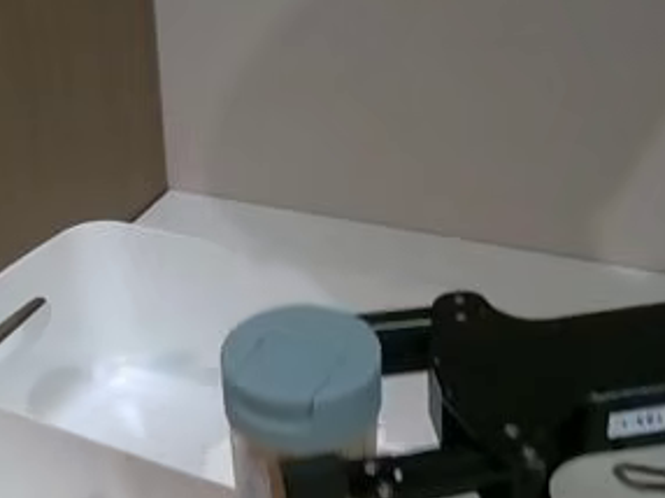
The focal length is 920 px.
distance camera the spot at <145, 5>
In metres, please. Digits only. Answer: 0.833
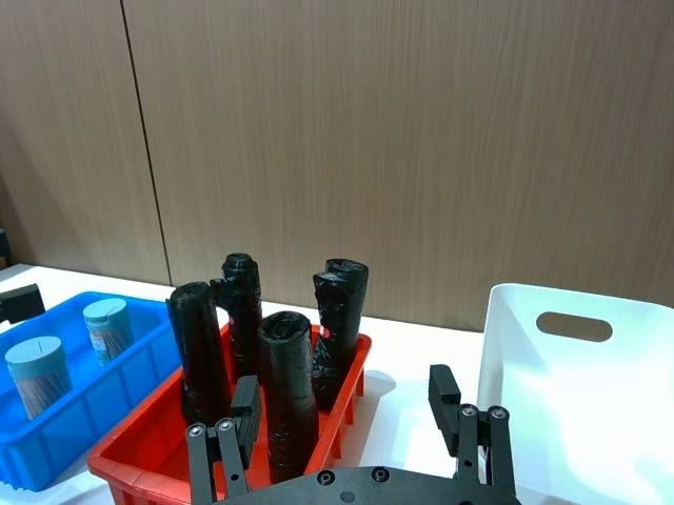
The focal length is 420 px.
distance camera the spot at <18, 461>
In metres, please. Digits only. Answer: 0.350
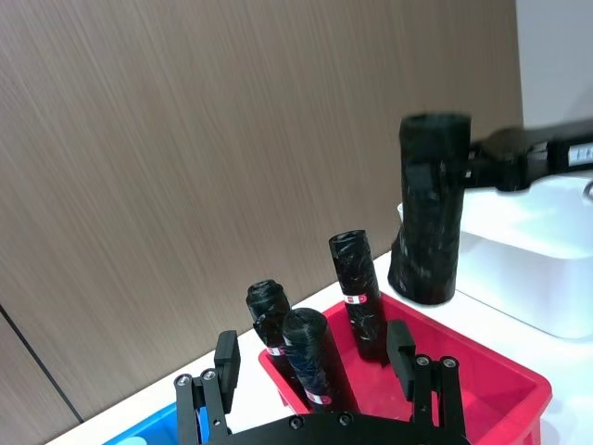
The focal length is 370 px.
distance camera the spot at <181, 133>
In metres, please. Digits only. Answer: 0.504
